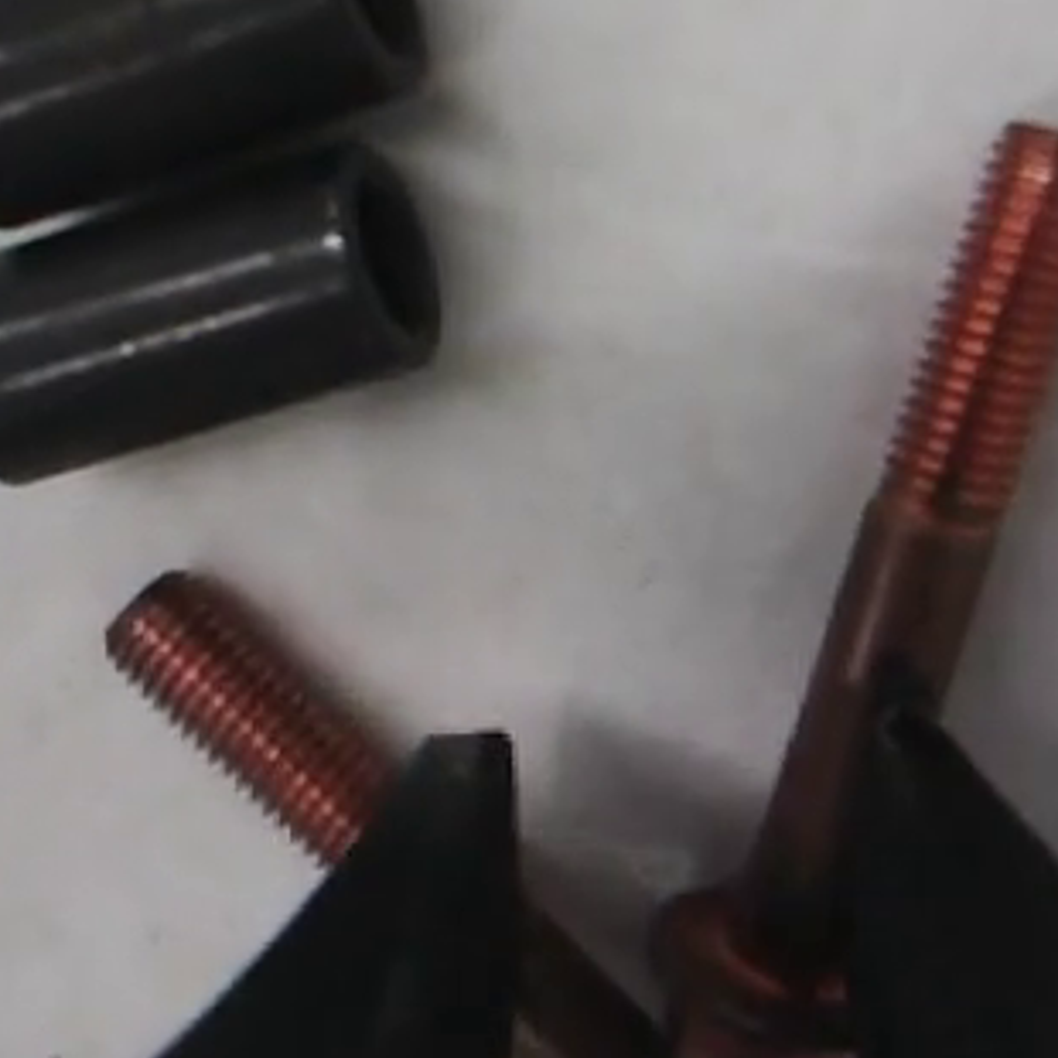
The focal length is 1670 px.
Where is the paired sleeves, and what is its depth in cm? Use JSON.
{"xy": [179, 315], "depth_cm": 11.8}
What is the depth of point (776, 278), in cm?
12.9
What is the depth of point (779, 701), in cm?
13.3
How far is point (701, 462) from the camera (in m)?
0.13
